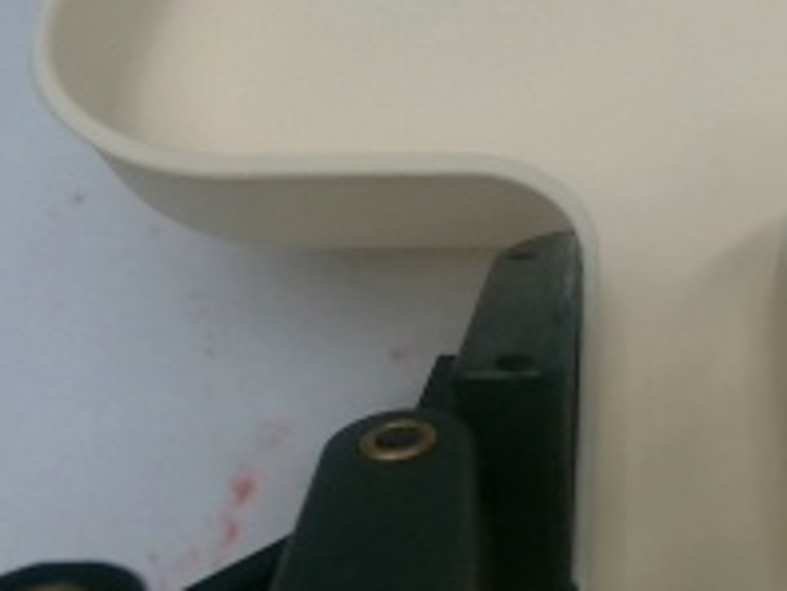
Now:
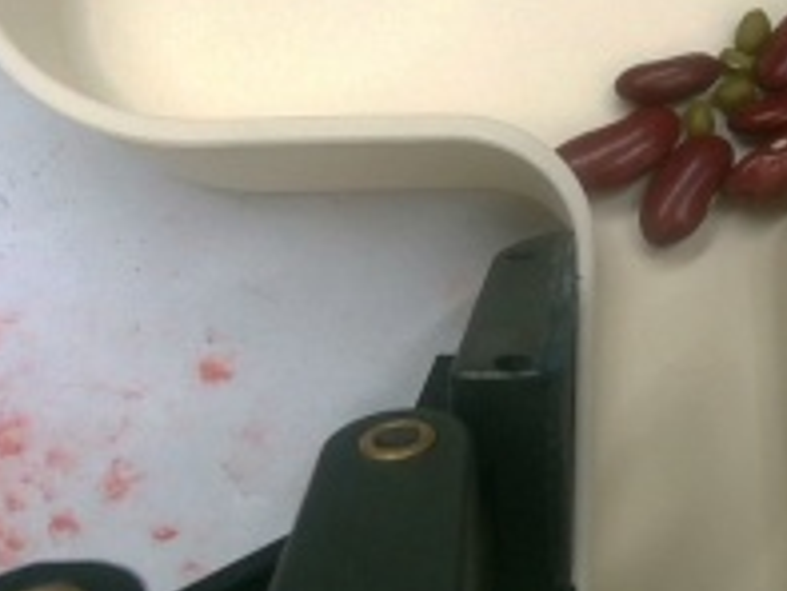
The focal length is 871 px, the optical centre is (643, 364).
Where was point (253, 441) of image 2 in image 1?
out of view
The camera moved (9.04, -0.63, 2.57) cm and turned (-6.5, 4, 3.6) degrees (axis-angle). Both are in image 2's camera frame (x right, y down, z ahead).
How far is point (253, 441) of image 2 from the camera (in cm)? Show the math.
In image 1: out of view, so can't triangulate
Estimated depth ≈ 11.0 cm
